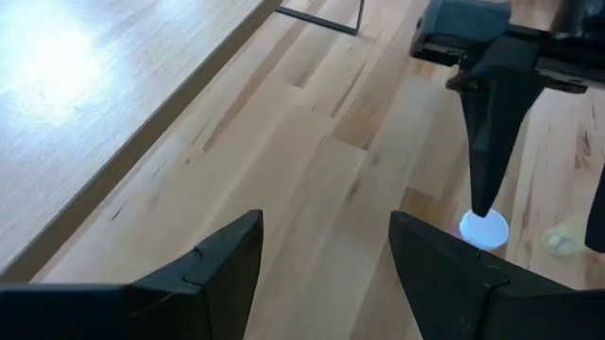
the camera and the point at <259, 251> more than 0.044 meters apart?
yes
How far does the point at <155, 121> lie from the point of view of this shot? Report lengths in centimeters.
about 12.4 centimeters
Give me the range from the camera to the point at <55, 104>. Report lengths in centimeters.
about 12.5 centimeters
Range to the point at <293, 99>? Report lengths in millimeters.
about 319 millimeters
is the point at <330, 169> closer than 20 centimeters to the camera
no
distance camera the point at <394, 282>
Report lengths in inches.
about 9.1 inches
